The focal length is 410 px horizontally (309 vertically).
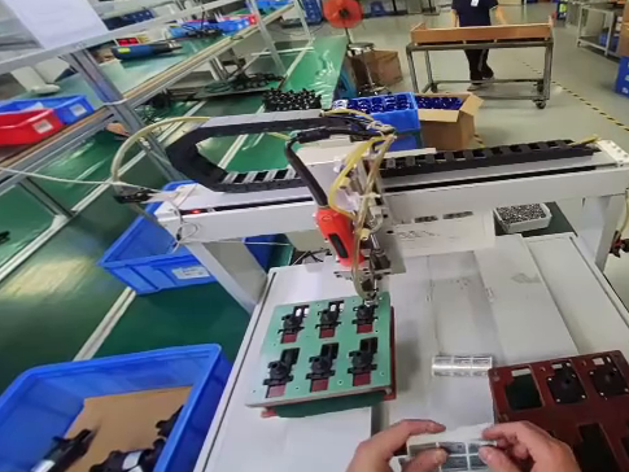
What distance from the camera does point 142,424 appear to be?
1050 millimetres

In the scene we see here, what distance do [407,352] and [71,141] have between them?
1136 millimetres

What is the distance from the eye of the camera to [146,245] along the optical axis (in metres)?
1.444

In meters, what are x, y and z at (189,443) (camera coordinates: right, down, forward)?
(-0.174, 0.435, 0.848)

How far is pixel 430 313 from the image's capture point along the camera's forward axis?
0.823 m

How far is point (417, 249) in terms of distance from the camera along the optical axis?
2.978 ft

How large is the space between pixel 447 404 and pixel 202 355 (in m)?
0.485

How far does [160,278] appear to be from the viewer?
1394mm

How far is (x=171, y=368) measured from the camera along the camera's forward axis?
1034mm

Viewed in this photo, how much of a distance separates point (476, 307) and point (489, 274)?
0.095m

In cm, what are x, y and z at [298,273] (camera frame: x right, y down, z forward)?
(-2.6, 11.7, 109.1)

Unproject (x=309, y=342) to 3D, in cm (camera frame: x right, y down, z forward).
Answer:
(0.3, 22.5, 74.8)

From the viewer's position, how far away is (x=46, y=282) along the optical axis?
66.20 inches

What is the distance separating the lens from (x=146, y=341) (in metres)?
1.339

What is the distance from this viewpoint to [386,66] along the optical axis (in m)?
4.210
